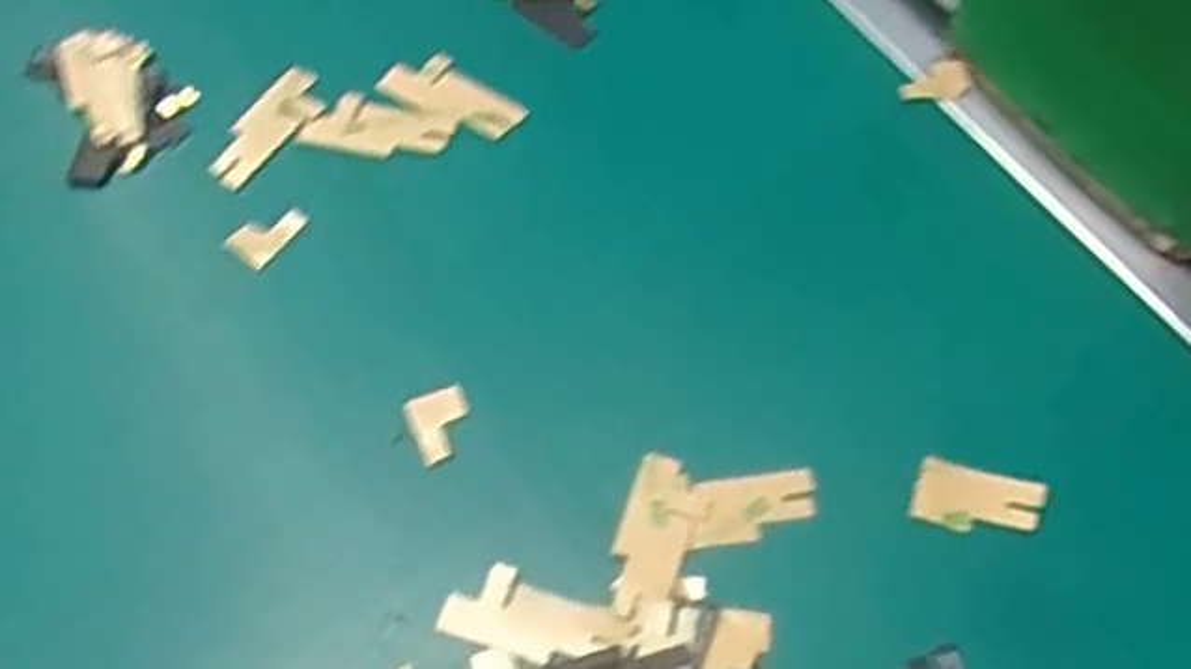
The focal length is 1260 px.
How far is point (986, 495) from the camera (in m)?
0.286
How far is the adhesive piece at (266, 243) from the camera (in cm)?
32.7
